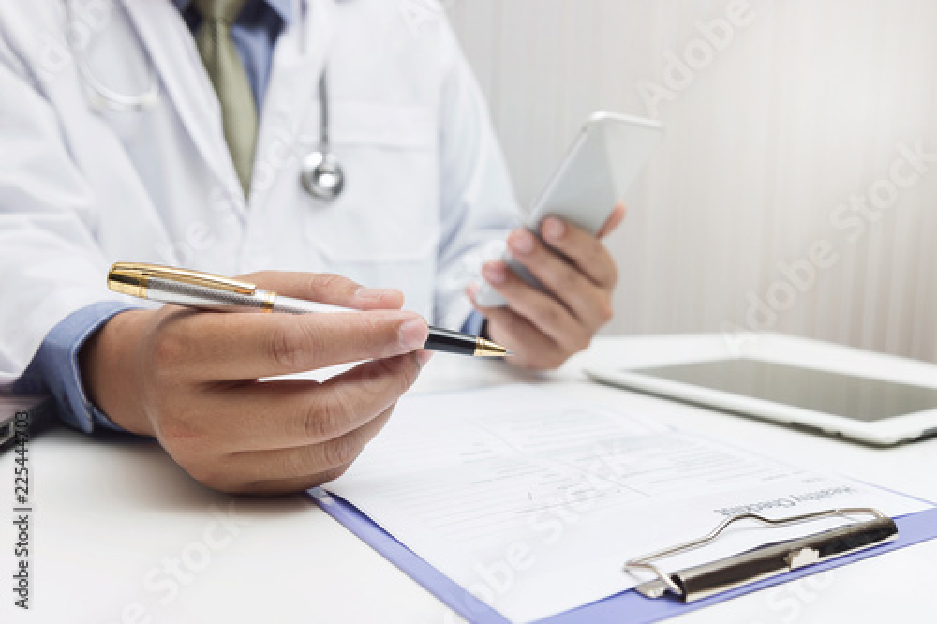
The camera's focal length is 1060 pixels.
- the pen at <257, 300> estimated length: 0.154 metres
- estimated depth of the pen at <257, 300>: 0.414 metres
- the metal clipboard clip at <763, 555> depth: 0.364 metres
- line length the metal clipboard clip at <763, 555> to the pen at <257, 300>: 0.209 metres
